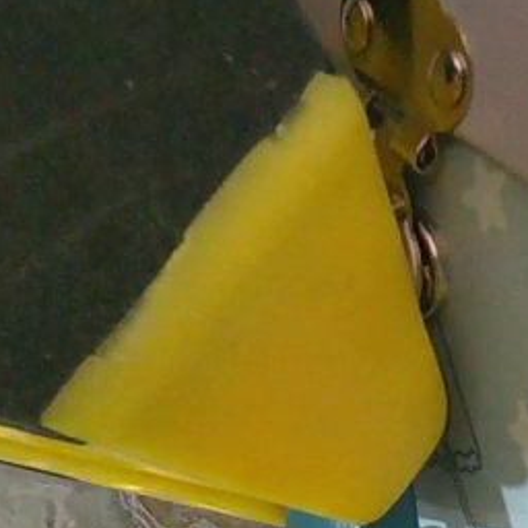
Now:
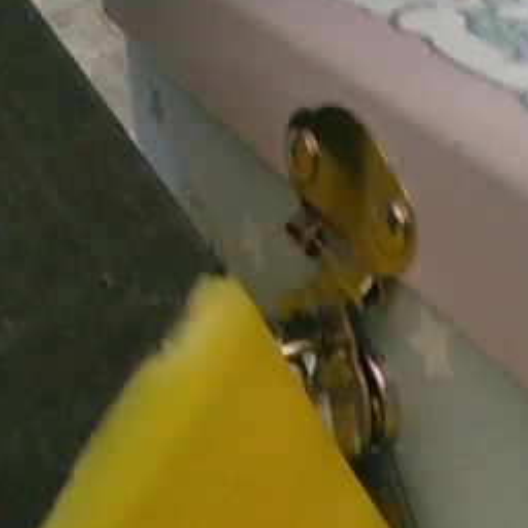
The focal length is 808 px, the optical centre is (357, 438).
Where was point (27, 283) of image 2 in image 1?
moved
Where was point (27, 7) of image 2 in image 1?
moved
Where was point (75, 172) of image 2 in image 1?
moved
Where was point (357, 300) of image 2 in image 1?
moved
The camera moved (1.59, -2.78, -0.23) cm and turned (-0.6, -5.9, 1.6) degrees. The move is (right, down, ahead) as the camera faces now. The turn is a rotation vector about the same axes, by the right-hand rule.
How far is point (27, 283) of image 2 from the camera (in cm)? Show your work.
Match in image 1: it moved, so can't triangulate
Estimated depth ≈ 5.6 cm
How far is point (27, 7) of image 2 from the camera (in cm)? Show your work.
Match in image 1: it moved, so can't triangulate
Estimated depth ≈ 5.6 cm
